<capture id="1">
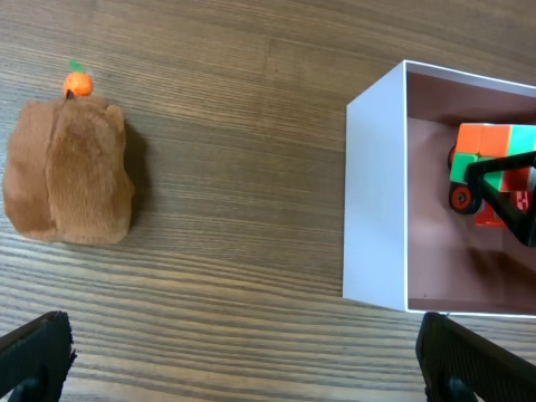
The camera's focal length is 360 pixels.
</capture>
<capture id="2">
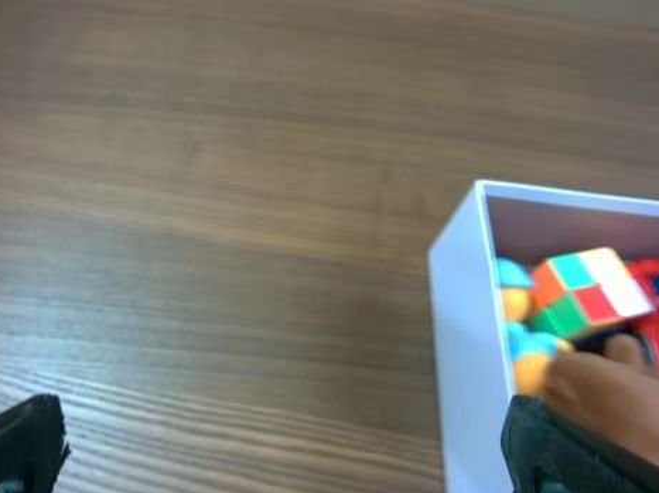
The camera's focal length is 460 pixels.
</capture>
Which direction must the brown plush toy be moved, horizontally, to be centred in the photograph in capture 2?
left
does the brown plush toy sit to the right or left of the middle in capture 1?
left
